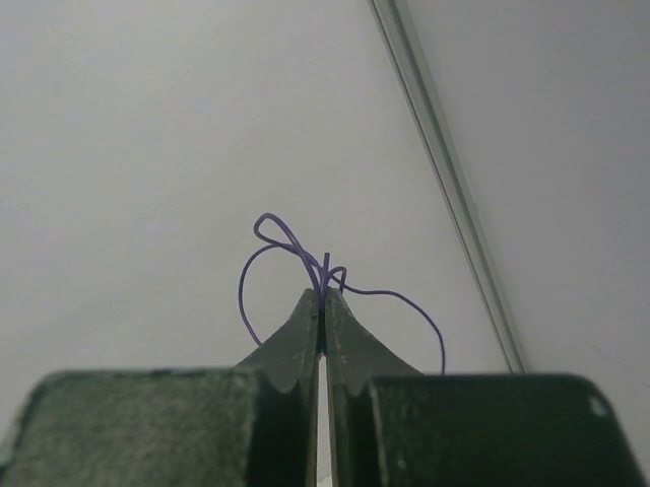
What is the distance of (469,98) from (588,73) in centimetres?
17.4

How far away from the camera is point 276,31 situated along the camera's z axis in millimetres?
479

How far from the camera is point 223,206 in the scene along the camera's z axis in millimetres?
545

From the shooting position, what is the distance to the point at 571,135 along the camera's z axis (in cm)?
34.5

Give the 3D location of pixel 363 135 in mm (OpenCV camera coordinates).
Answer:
(51, -156, 544)

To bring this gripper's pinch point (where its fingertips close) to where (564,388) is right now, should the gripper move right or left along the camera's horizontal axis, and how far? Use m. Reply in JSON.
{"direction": "right", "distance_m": 0.021}

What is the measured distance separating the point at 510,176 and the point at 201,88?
0.39m

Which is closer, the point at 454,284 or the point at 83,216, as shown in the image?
the point at 83,216

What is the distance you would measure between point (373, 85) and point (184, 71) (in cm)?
23.8

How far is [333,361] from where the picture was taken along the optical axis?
83mm

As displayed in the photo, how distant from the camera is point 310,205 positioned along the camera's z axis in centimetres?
56.9

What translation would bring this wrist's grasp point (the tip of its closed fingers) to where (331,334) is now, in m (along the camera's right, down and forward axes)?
(0.003, 0.004, -0.051)

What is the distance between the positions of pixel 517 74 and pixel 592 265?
205mm

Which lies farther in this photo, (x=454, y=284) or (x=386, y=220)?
(x=454, y=284)

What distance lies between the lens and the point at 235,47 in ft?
1.56

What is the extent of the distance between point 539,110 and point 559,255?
0.565 feet

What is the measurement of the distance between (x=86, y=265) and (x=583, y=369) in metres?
0.69

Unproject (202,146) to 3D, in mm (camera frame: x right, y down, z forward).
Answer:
(-160, -133, 511)

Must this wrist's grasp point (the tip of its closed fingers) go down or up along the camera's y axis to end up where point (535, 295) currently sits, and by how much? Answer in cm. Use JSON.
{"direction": "down", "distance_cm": 4.9}

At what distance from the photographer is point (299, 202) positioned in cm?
56.3

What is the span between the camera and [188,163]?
0.52 m

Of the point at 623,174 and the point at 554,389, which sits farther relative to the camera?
the point at 623,174

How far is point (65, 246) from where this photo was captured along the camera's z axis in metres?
0.52

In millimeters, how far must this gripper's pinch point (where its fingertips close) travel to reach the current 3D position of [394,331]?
577

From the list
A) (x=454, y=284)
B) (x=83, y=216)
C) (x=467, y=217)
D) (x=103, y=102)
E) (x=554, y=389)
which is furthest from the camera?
(x=454, y=284)

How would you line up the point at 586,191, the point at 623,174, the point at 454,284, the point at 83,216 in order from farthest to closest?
the point at 454,284
the point at 83,216
the point at 586,191
the point at 623,174

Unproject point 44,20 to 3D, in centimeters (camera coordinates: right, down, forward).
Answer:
(-30.8, -24.9, 42.9)
